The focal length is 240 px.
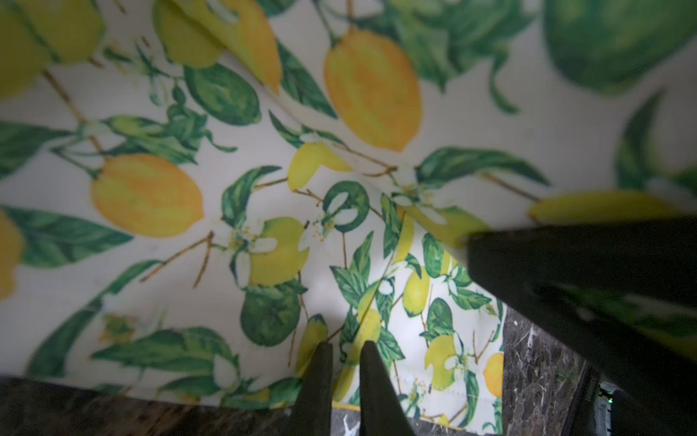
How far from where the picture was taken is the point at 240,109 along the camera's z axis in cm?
7.9

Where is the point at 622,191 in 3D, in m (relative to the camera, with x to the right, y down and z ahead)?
(0.048, -0.004, 0.043)

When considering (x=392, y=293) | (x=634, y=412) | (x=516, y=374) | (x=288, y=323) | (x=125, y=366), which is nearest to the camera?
(x=125, y=366)

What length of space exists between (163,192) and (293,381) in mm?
68

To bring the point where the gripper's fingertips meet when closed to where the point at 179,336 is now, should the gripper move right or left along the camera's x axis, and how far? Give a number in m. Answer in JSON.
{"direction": "left", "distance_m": 0.043}

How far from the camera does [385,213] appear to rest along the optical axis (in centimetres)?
10.7

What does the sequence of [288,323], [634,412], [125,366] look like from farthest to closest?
1. [634,412]
2. [288,323]
3. [125,366]

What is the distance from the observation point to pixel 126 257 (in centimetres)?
6.1

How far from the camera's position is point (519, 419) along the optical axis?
0.615 feet

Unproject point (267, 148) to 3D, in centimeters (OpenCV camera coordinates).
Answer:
(-2.7, -2.2, 8.4)

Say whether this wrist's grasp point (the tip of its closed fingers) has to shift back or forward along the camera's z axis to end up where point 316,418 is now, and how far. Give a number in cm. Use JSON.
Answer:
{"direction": "back", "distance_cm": 3.3}

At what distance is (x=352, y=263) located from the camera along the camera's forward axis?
0.098 meters

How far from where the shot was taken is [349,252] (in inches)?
3.86

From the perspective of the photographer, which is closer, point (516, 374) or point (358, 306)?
point (358, 306)

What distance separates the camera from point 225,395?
0.069m

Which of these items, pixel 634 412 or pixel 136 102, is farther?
pixel 634 412

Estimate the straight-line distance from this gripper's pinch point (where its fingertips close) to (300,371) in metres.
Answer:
0.018

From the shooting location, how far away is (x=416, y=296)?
11.5 centimetres

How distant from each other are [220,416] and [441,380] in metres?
0.098

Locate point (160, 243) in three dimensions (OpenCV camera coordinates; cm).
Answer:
(-5.0, 0.6, 6.6)

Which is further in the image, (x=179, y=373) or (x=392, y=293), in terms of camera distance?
(x=392, y=293)

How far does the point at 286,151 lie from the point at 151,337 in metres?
0.063

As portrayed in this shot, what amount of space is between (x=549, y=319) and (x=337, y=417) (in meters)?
0.086

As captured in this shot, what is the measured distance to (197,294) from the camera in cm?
6.9

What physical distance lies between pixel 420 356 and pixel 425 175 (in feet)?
0.294

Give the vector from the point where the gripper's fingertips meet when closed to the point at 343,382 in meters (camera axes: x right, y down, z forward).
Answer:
(0.000, 0.009, 0.001)

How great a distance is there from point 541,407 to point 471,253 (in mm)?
242
